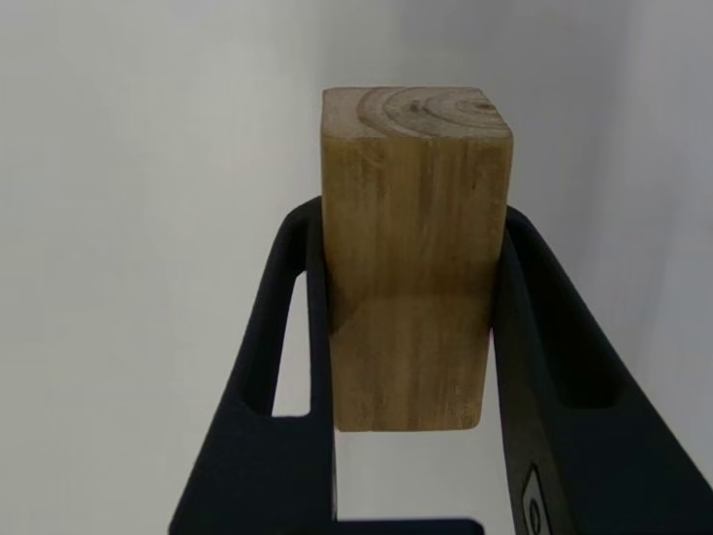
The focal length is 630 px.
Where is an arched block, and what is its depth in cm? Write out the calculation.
Location: (415, 141)
Edges: (326, 259), (498, 259)
Size in the image = 498 - 326 = 172 px
True size: about 2.8 cm
Depth = focal length * true size / size in the image = 630 * 2.8 / 172 = 10.3 cm
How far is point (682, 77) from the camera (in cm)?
18.2
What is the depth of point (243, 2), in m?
0.177
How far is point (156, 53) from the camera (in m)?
0.184
